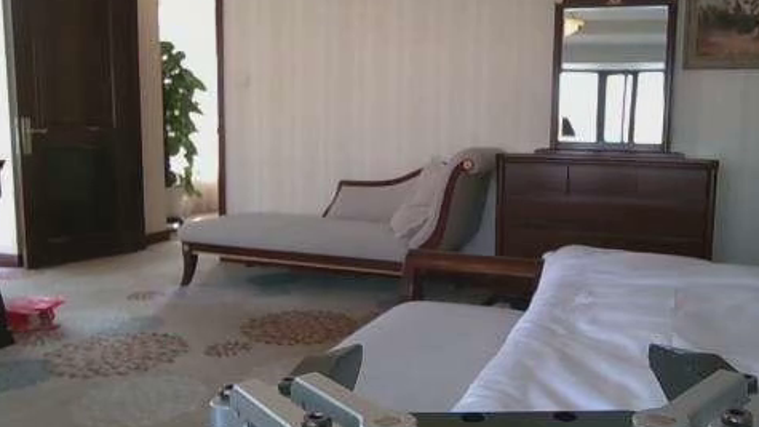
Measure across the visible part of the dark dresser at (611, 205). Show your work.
Physical span ≈ 112.6 cm
Opposite edges: (498, 204), (713, 206)
Span in pixels = √((713 - 498)² + (206 - 204)²) = 215 px
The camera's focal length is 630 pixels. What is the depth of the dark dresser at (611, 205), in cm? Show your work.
Depth = focal length · physical span / span in pixels = 630 · 112.6 / 215 = 329.9 cm
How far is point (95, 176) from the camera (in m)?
4.50
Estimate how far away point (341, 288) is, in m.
3.87
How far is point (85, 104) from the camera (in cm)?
438.9
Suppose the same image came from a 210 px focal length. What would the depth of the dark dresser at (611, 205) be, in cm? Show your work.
Depth = focal length · physical span / span in pixels = 210 · 112.6 / 215 = 110.0 cm
